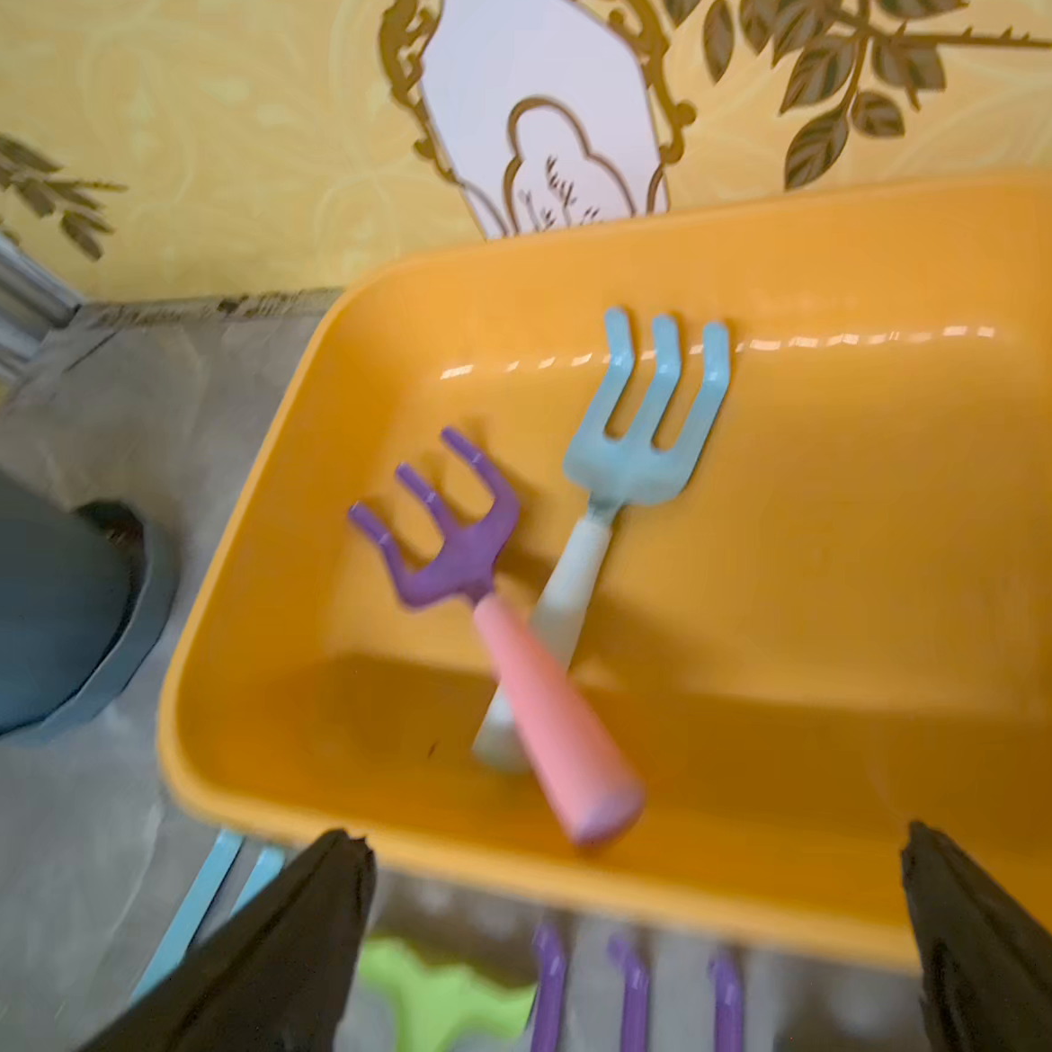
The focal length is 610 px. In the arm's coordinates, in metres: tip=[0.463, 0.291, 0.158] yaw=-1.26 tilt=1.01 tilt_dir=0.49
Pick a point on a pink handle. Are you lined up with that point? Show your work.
Pink handle: pixel (592, 788)
Spot straight below the gripper: (696, 874)
Error right in the image ~ -0.030 m
Error up in the image ~ 0.021 m
Image right, in the arm's axes = (cos(yaw), sin(yaw)) = (cos(-1.26), sin(-1.26)) = (0.306, -0.952)
Image up, in the arm's axes = (-sin(yaw), cos(yaw)) = (0.952, 0.306)
Move = error right * image right + error up * image up = -0.030 * (0.306, -0.952) + 0.021 * (0.952, 0.306) = (0.011, 0.035) m
Target = tip + move = (0.463, 0.291) + (0.011, 0.035) = (0.474, 0.326) m
Length of the move = sqrt(0.011**2 + 0.035**2) = 0.037 m
Lined up (within 0.02 m)? 0.037 >= 0.02, so no
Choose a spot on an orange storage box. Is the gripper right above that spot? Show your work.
Orange storage box: pixel (946, 608)
Spot straight below the gripper: (696, 874)
Error right in the image ~ 0.091 m
Error up in the image ~ 0.085 m
Image right, in the arm's axes = (cos(yaw), sin(yaw)) = (cos(-1.26), sin(-1.26)) = (0.306, -0.952)
Image up, in the arm's axes = (-sin(yaw), cos(yaw)) = (0.952, 0.306)
Move = error right * image right + error up * image up = 0.091 * (0.306, -0.952) + 0.085 * (0.952, 0.306) = (0.109, -0.061) m
Target = tip + move = (0.463, 0.291) + (0.109, -0.061) = (0.572, 0.230) m
Length of the move = sqrt(0.109**2 + (-0.061)**2) = 0.125 m
Lined up (within 0.02 m)? 0.125 >= 0.02, so no
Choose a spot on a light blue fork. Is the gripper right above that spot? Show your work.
Light blue fork: pixel (628, 473)
Spot straight below the gripper: (696, 874)
Error right in the image ~ -0.030 m
Error up in the image ~ 0.156 m
Image right, in the arm's axes = (cos(yaw), sin(yaw)) = (cos(-1.26), sin(-1.26)) = (0.306, -0.952)
Image up, in the arm's axes = (-sin(yaw), cos(yaw)) = (0.952, 0.306)
Move = error right * image right + error up * image up = -0.030 * (0.306, -0.952) + 0.156 * (0.952, 0.306) = (0.139, 0.076) m
Target = tip + move = (0.463, 0.291) + (0.139, 0.076) = (0.602, 0.367) m
Length of the move = sqrt(0.139**2 + 0.076**2) = 0.158 m
Lined up (within 0.02 m)? 0.158 >= 0.02, so no
